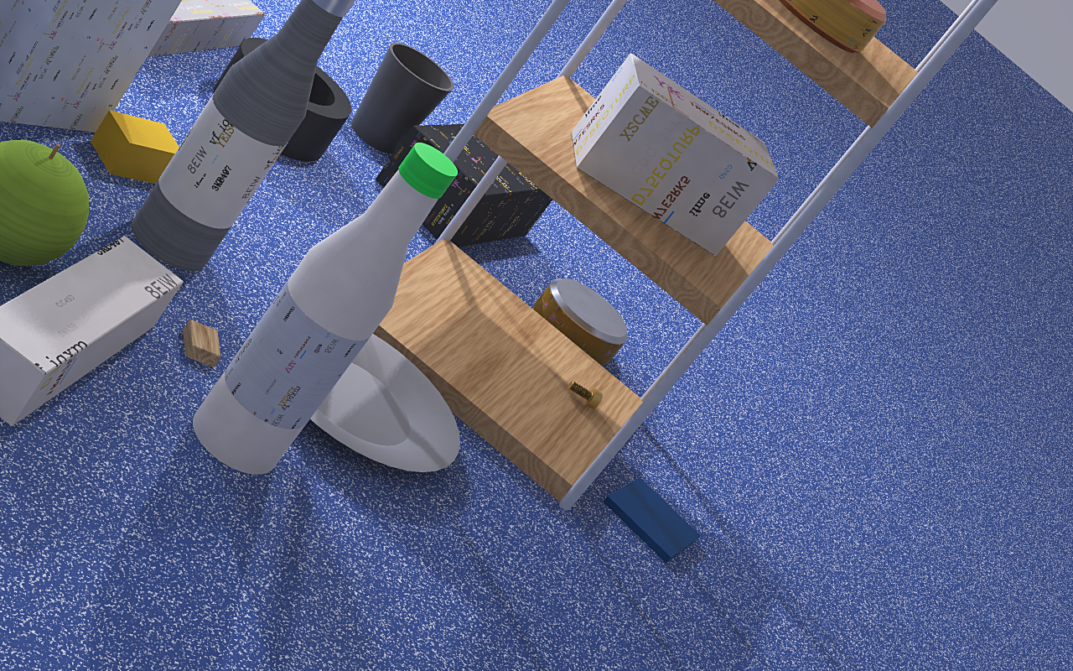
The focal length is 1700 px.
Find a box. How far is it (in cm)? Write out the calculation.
Pixel: (673, 155)
Endpoints: (593, 103), (753, 210)
Size in pixels = √((753 − 593)² + (210 − 103)²) = 192 px
Physical size ≈ 14.3 cm
Distance = focal length × physical size / size in pixels = 1700 × 14.3 / 192 = 126.6 cm
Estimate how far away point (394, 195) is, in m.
0.985
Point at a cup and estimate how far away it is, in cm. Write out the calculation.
Pixel: (400, 97)
Endpoints: (358, 135), (429, 58)
Size in pixels = √((429 − 358)² + (135 − 58)²) = 105 px
Physical size ≈ 10.3 cm
Distance = focal length × physical size / size in pixels = 1700 × 10.3 / 105 = 166.8 cm
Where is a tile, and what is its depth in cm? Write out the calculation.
Pixel: (651, 519)
Endpoints: (620, 488), (683, 549)
Size in pixels = √((683 − 620)² + (549 − 488)²) = 88 px
Physical size ≈ 6.8 cm
Distance = focal length × physical size / size in pixels = 1700 × 6.8 / 88 = 131.4 cm
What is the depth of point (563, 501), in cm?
126.9
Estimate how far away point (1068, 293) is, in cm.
307.5
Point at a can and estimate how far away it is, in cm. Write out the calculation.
Pixel: (583, 318)
Endpoints: (547, 286), (620, 346)
Size in pixels = √((620 − 547)² + (346 − 286)²) = 94 px
Physical size ≈ 8.3 cm
Distance = focal length × physical size / size in pixels = 1700 × 8.3 / 94 = 150.1 cm
